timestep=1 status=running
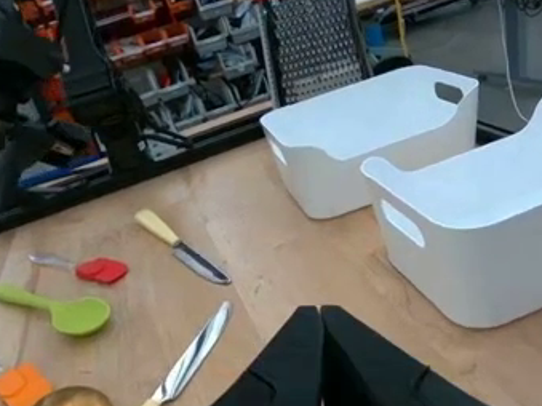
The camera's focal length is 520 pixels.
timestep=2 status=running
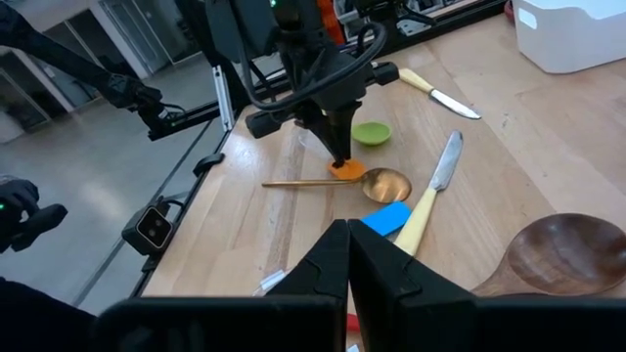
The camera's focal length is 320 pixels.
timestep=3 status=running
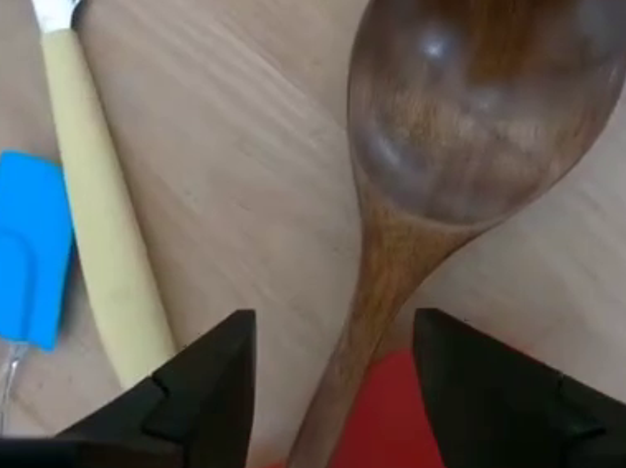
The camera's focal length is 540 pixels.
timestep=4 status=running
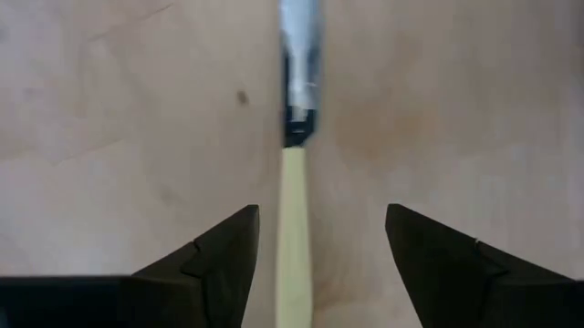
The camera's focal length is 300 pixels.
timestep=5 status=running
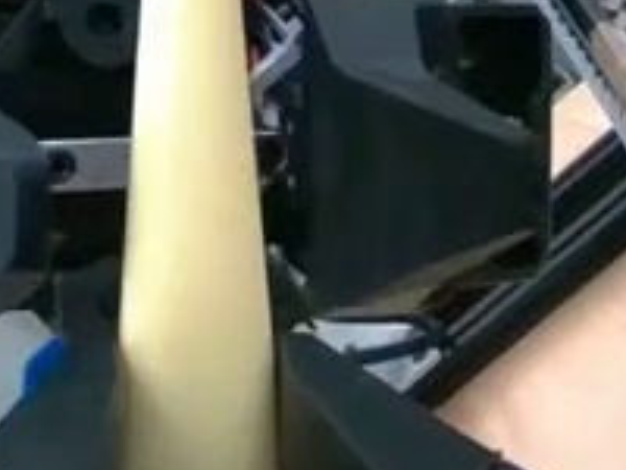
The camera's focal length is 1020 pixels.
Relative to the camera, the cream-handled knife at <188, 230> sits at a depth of 10.1 centimeters.
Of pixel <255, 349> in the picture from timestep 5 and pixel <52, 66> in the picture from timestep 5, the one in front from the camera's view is pixel <255, 349> in the picture from timestep 5.
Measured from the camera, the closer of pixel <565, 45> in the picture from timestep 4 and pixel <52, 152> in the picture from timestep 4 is pixel <565, 45> in the picture from timestep 4.
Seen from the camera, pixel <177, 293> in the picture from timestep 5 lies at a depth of 9.7 centimeters.
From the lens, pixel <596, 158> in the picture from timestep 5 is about 62.9 centimeters away.
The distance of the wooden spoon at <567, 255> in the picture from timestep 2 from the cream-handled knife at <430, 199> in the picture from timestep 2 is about 11.7 centimeters.
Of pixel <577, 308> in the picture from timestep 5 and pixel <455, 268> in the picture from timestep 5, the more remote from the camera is pixel <577, 308> in the picture from timestep 5.
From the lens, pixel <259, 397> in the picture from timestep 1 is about 6.4 centimeters away.
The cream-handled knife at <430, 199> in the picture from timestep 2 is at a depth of 30.0 centimeters.
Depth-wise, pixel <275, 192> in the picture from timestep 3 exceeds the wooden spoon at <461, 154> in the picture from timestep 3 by 2.8 centimeters.
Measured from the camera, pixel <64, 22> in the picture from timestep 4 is 12.9 centimeters away.
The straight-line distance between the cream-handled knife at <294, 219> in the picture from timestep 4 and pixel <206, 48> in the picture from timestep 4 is 9.1 centimeters.
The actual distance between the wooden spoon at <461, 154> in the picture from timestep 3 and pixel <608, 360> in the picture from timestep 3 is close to 6.8 centimeters.
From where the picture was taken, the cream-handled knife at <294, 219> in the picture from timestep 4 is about 15.2 centimeters away.
